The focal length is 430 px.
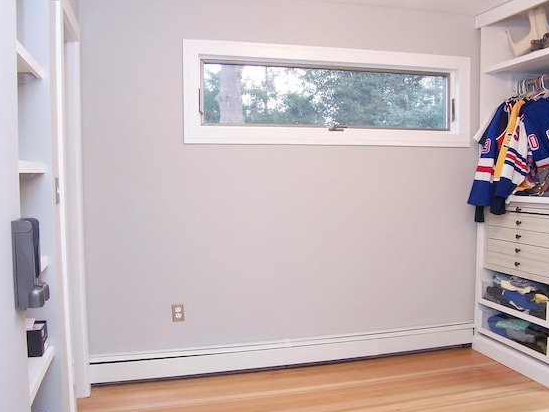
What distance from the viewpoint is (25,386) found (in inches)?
40.2

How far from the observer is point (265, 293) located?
2729 millimetres

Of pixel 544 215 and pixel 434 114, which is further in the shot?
pixel 434 114

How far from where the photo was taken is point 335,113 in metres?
2.86

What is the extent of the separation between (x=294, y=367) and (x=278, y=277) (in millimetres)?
594

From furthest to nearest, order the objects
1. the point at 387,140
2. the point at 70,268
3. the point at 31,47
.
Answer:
the point at 387,140 → the point at 70,268 → the point at 31,47

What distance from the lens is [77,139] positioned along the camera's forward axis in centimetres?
234

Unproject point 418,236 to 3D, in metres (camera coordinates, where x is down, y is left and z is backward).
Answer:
(0.21, -1.00, -2.94)

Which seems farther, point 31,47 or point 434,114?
point 434,114

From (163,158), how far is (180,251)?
57cm

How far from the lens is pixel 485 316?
3.00m

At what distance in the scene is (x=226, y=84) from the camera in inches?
107

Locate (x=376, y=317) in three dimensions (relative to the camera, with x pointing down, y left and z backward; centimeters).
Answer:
(76, -69, -289)

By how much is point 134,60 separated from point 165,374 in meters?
1.86

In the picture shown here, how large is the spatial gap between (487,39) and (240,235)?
2.16 meters

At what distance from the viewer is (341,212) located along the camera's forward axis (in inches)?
111

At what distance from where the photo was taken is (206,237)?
265 cm

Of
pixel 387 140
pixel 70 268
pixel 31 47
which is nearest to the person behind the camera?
pixel 31 47

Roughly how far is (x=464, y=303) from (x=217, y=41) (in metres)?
2.43

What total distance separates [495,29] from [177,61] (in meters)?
2.15

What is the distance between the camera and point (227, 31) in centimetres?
262

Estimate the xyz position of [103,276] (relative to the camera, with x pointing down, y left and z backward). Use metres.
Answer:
(0.41, 1.00, -2.55)
